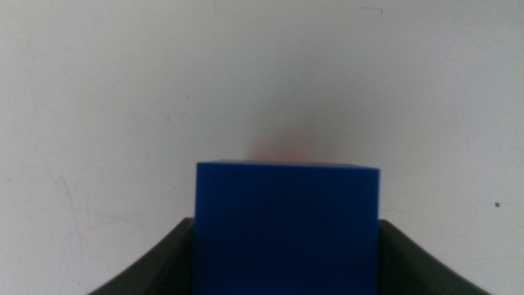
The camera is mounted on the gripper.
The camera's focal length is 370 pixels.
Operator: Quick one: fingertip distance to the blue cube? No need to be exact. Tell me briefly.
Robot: Measured from the fingertips, the blue cube is 13 millimeters away.
